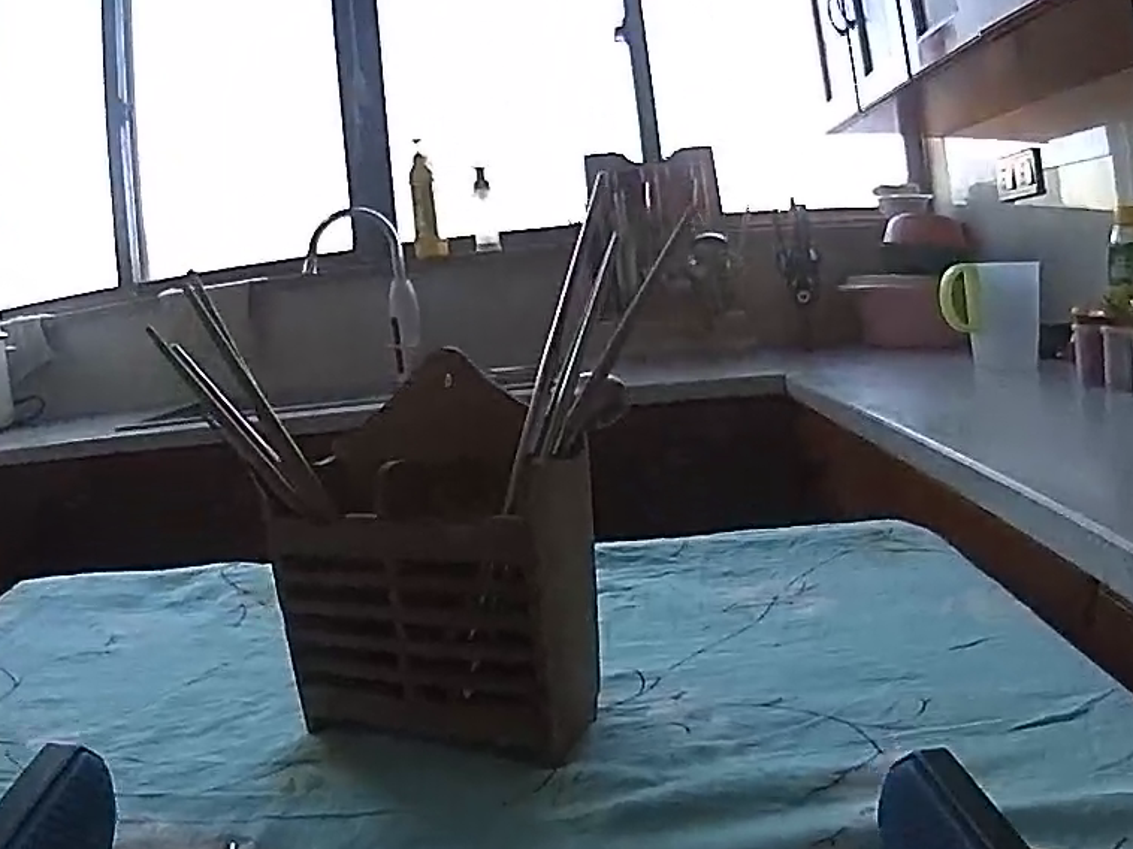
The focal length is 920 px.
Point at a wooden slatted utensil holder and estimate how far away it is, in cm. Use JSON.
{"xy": [434, 615], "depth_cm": 41.0}
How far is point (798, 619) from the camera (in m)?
0.528
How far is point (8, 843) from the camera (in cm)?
8.1
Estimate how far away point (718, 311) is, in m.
1.712
